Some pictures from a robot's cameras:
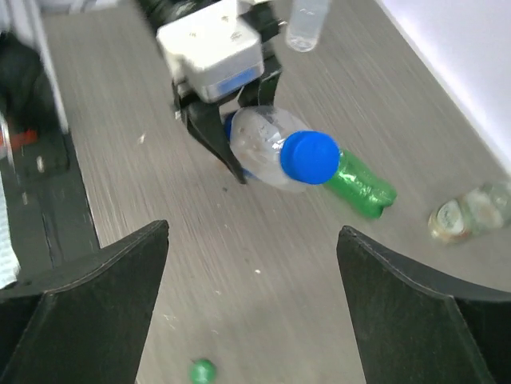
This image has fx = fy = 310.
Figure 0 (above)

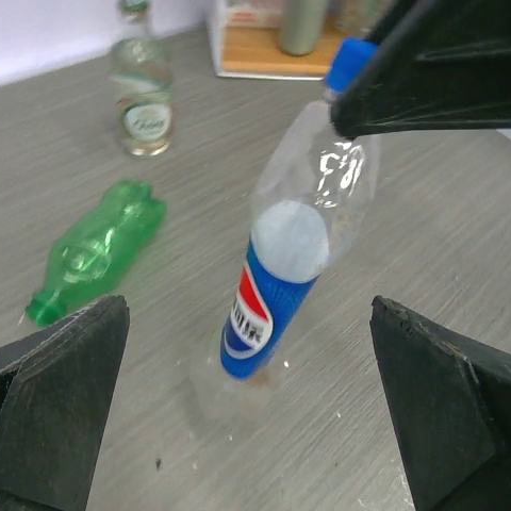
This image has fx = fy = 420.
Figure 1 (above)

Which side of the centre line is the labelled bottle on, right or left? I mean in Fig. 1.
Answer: left
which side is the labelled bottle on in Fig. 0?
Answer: right
